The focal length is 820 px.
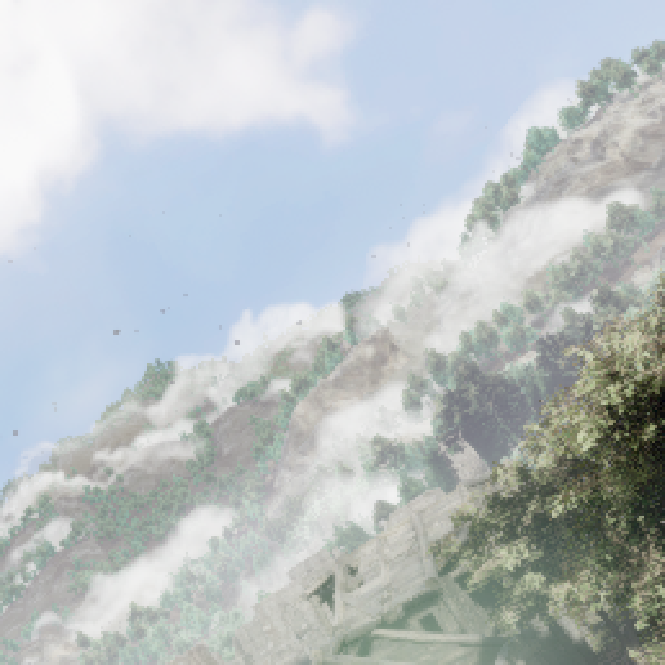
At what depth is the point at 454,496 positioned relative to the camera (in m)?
39.1

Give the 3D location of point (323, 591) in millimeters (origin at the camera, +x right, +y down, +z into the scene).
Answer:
(-578, 13679, 42204)

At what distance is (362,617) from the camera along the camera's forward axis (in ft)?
114

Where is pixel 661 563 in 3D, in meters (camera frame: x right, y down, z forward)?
(4.22, 3.19, 11.79)

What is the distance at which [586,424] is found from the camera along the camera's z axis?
13.4 meters

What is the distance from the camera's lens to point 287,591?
71732 mm

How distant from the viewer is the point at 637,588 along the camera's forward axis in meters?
11.7

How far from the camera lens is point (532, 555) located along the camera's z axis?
27.5m

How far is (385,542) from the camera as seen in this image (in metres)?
39.3

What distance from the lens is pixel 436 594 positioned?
112ft

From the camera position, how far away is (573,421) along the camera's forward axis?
1373cm
